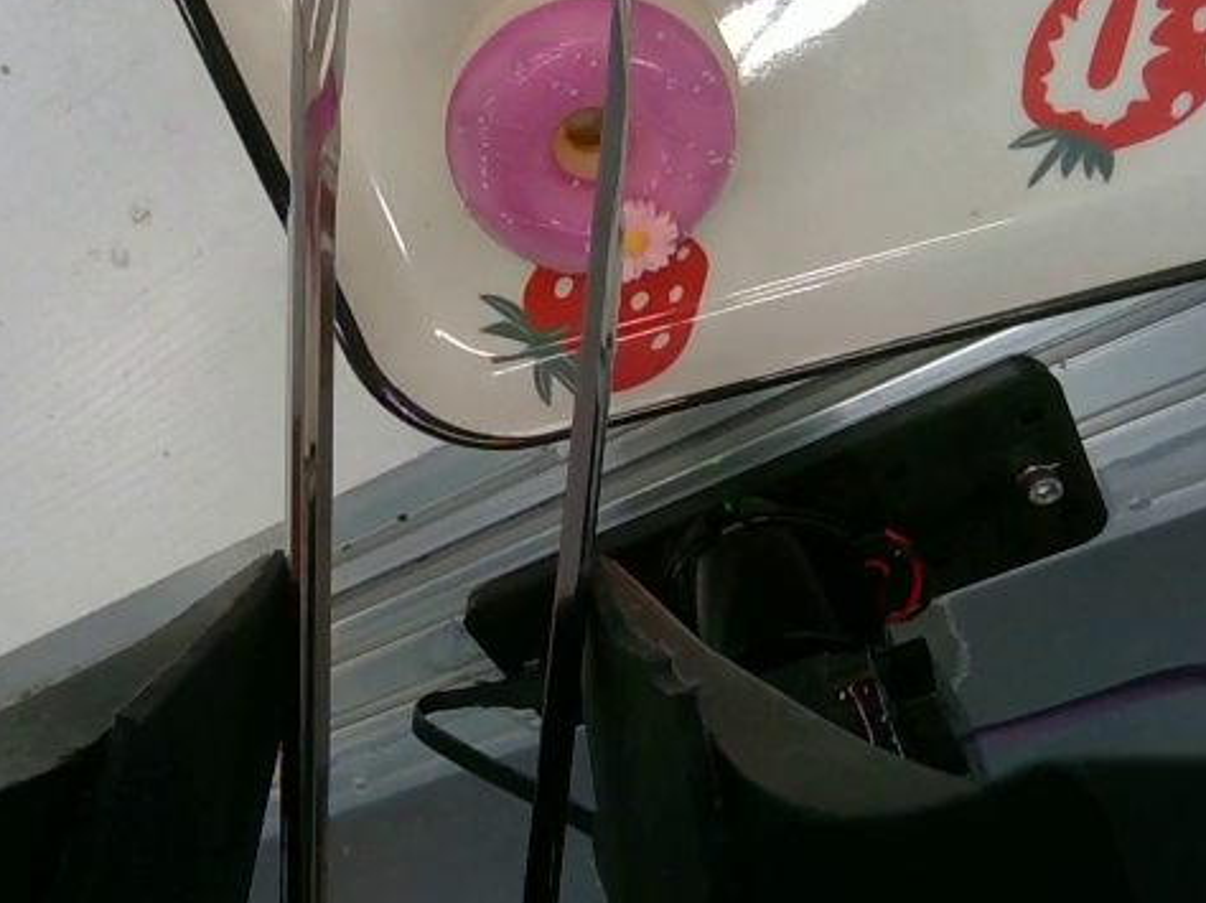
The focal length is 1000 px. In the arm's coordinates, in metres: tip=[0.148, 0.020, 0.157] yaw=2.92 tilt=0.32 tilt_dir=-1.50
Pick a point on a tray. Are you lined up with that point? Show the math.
Tray: at (1006, 59)
Going straight down, the gripper lands at: (509, 238)
Gap right in the picture ~ 0.118 m
Gap up in the picture ~ 0.050 m
Picture right, in the arm's axes = (cos(yaw), sin(yaw)) = (cos(2.92), sin(2.92)) = (-0.976, 0.220)
Picture up, in the arm's axes = (-sin(yaw), cos(yaw)) = (-0.220, -0.976)
Move = gap right * picture right + gap up * picture up = 0.118 * (-0.976, 0.220) + 0.050 * (-0.220, -0.976) = (-0.126, -0.023) m
Target = tip + move = (0.148, 0.020) + (-0.126, -0.023) = (0.022, -0.003) m
Length of the move = sqrt((-0.126)**2 + (-0.023)**2) = 0.128 m
Lined up (within 0.02 m)? 0.128 >= 0.02, so no
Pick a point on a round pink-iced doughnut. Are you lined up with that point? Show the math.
Round pink-iced doughnut: at (538, 72)
Going straight down, the gripper lands at: (509, 238)
Gap right in the picture ~ 0.007 m
Gap up in the picture ~ 0.050 m
Picture right, in the arm's axes = (cos(yaw), sin(yaw)) = (cos(2.92), sin(2.92)) = (-0.976, 0.220)
Picture up, in the arm's axes = (-sin(yaw), cos(yaw)) = (-0.220, -0.976)
Move = gap right * picture right + gap up * picture up = 0.007 * (-0.976, 0.220) + 0.050 * (-0.220, -0.976) = (-0.018, -0.047) m
Target = tip + move = (0.148, 0.020) + (-0.018, -0.047) = (0.130, -0.027) m
Length of the move = sqrt((-0.018)**2 + (-0.047)**2) = 0.050 m
Lined up (within 0.02 m)? 0.050 >= 0.02, so no
